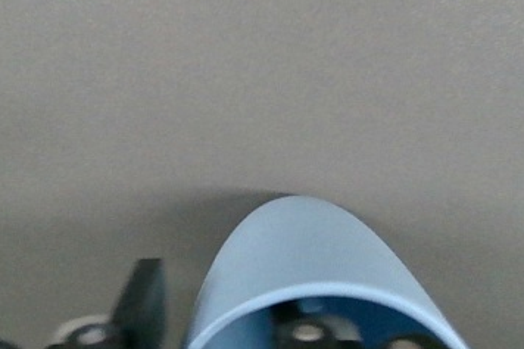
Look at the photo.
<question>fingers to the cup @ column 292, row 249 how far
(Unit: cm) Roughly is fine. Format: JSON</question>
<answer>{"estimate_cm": 3}</answer>
